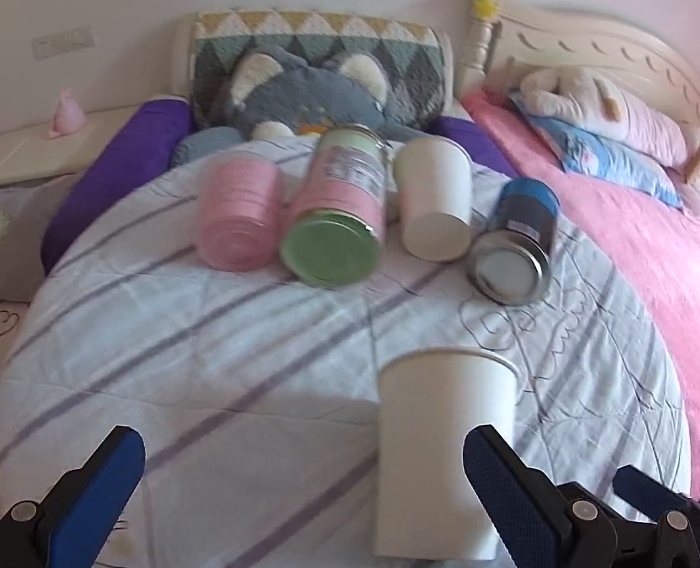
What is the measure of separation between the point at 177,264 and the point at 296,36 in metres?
0.848

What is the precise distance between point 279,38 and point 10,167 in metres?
0.870

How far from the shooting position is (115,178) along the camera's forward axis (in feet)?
1.891

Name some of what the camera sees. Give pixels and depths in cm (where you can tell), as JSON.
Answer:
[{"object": "pink blanket", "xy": [684, 282]}, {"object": "striped round cushion", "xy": [246, 355], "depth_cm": 21.4}, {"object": "blue can", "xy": [519, 245], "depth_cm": 24.5}, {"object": "pink cup", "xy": [237, 214], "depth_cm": 22.8}, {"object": "white paper cup", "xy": [441, 457], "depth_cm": 13.8}, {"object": "white nightstand", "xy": [10, 164], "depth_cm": 78.6}]

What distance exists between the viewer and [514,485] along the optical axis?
0.257 ft

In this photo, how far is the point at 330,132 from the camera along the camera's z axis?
0.304m

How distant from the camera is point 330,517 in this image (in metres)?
0.158

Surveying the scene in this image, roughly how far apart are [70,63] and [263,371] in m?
1.332

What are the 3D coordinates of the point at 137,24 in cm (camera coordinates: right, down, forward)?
(-60.3, -81.9, 83.7)

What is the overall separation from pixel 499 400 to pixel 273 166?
21.6 centimetres

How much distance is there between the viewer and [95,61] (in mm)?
884

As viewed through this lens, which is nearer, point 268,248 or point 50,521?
point 50,521

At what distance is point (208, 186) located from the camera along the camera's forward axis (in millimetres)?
245

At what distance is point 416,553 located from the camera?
11.8 cm

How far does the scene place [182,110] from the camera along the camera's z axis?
82.4 cm

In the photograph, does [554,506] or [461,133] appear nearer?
[554,506]

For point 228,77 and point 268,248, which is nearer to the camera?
point 268,248

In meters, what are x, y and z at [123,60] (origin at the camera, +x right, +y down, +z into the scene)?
(-0.677, -0.737, 0.911)
